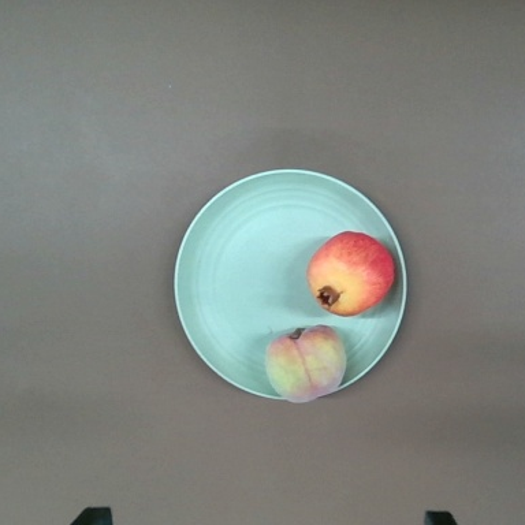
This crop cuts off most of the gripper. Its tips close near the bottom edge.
Input: In this wrist-cam shot, is the plate at (x=242, y=294) on the left or the right side of the fingers?
Output: Left
Input: How close are the fingertips to the fruit at (x=306, y=361), distance-wise?
Output: About 32 centimetres
Input: How much should the hand move up or down, in its own frame, to line up with the plate at (x=242, y=294)?
Output: 5 centimetres up
